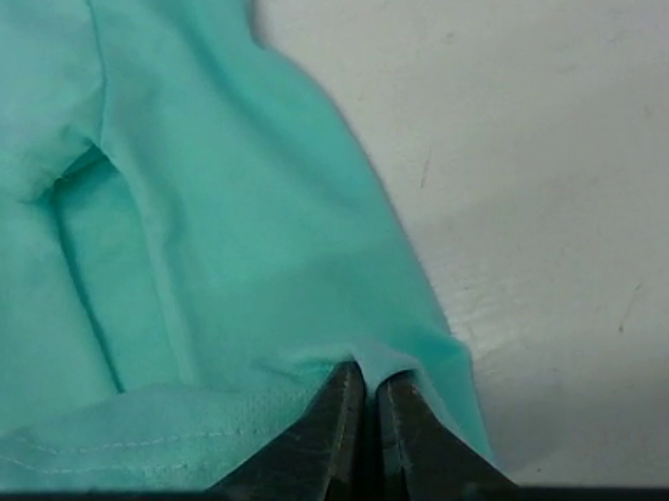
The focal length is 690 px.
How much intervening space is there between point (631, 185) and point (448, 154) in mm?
75

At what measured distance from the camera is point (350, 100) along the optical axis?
305 millimetres

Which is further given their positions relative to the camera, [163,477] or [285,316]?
[285,316]

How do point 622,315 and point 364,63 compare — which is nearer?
point 622,315

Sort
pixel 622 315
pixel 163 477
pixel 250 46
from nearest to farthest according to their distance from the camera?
pixel 163 477
pixel 622 315
pixel 250 46

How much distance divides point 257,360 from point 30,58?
7.36 inches

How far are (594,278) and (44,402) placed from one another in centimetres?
23.8

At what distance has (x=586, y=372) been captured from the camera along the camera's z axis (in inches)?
10.17

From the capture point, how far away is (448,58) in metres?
0.298

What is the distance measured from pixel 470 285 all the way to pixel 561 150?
0.218 ft

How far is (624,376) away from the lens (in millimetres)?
255

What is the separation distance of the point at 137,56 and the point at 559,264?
212 millimetres

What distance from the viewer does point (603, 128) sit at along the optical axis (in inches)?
10.86

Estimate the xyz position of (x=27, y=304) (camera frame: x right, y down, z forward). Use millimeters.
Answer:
(-137, 24, 313)

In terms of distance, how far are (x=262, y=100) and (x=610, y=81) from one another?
148 millimetres

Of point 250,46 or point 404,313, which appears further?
point 250,46

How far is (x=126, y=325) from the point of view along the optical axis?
1.002 ft

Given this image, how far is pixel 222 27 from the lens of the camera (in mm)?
320

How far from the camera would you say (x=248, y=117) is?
30.8 cm

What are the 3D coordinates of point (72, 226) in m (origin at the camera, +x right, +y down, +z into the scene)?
(-0.120, -0.011, 0.322)

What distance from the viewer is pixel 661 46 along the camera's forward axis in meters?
0.277

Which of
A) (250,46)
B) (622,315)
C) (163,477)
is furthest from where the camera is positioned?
(250,46)

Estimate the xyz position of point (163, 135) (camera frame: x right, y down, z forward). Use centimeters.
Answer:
(-7.6, -5.1, 31.3)
